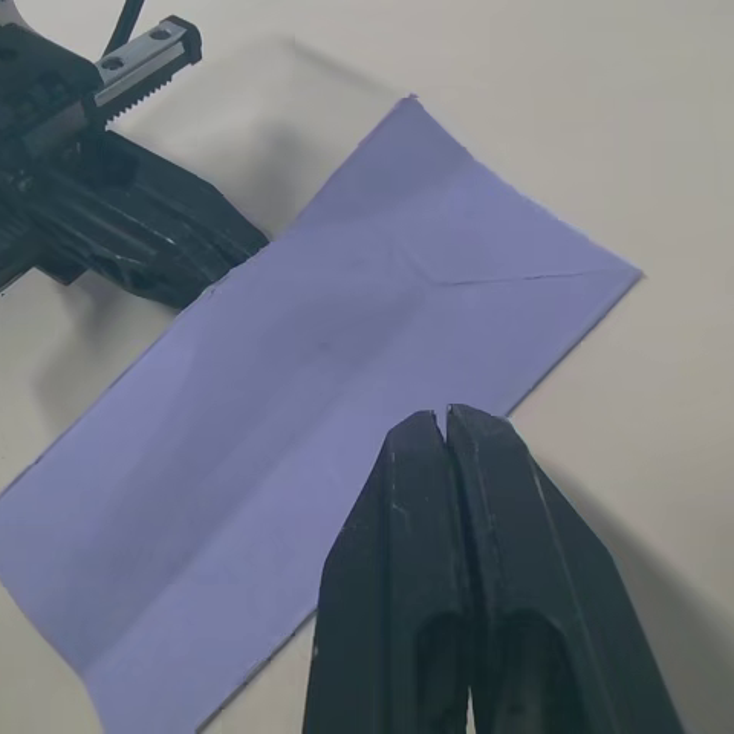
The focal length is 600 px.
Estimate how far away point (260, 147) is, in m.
0.19
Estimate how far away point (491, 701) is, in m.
0.06
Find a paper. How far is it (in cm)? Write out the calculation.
Position in the image: (167, 535)
Endpoints: (59, 650), (518, 195)
Size in pixels = √((518 − 59)² + (650 − 195)²) = 646 px
True size ≈ 15.0 cm
Distance = focal length × true size ÷ size in pixels = 600 × 15.0 ÷ 646 = 13.9 cm
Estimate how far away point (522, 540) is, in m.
0.06
